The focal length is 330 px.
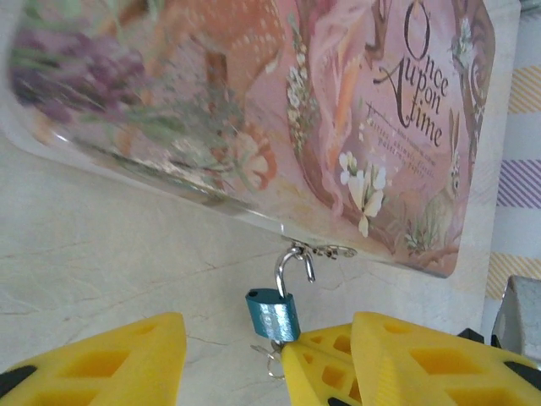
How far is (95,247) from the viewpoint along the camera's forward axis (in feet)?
0.488

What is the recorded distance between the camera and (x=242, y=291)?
8.18 inches

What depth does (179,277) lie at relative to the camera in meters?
0.178

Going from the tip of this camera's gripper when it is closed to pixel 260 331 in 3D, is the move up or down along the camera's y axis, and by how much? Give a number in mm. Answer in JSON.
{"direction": "down", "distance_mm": 30}

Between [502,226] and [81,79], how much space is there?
2.413 ft

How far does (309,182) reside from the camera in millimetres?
113

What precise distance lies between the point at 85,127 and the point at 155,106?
0.050 feet

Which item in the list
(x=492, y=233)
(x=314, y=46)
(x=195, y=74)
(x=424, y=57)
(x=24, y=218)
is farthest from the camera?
(x=492, y=233)

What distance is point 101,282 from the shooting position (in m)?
0.152

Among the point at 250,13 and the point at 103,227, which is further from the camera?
the point at 103,227

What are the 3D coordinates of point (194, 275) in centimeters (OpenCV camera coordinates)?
(-3.9, 3.9, 18.4)

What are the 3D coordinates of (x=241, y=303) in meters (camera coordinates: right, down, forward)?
(-0.015, 0.062, 0.208)

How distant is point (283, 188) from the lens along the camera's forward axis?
0.104m

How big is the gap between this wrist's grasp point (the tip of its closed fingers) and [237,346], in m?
0.129

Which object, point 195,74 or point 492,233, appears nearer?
point 195,74

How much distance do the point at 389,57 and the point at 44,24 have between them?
0.127 m

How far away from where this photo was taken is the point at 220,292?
0.646 ft

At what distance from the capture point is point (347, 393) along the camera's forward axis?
147mm

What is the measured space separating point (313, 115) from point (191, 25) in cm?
4.8

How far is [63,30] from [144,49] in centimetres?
1.5

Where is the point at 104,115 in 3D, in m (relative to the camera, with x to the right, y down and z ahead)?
(-0.033, -0.018, 0.067)

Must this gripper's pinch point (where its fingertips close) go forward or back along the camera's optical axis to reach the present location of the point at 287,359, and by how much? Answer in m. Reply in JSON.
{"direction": "forward", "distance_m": 0.078}

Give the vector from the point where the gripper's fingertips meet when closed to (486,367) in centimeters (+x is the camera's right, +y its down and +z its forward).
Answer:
(4.0, -0.5, -3.2)

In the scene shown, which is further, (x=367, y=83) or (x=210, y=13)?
(x=367, y=83)

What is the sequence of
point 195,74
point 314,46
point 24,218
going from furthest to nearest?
1. point 24,218
2. point 314,46
3. point 195,74

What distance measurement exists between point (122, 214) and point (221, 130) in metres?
0.092

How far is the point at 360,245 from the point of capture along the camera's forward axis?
0.137 metres
